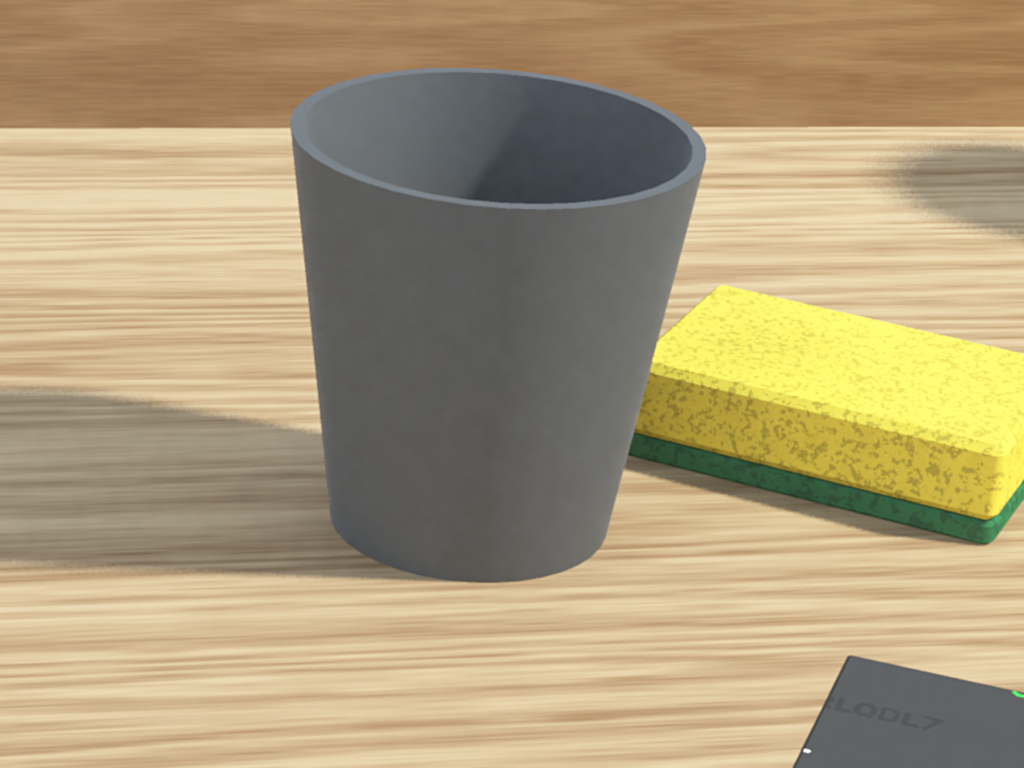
[request] Is the camera closer to the spot at pixel (993, 659) than to the spot at pixel (878, 662)? Yes or no?
[reply] no
[request] Is the camera closer to the spot at pixel (788, 87) than to the cup at (485, 307)? Yes or no?
[reply] no
[request] Is the camera closer to the sponge at (839, 412) than to the spot at pixel (863, 28)? Yes or no?
[reply] yes
[request] Report the depth value at the spot at pixel (465, 511).
[reply] 701 mm
[request] I'd like the distance from the camera to the spot at pixel (621, 678).
[reply] 676 mm
[request] How far away does the spot at pixel (462, 740) sit from the point where this was shot?
[reply] 647 mm
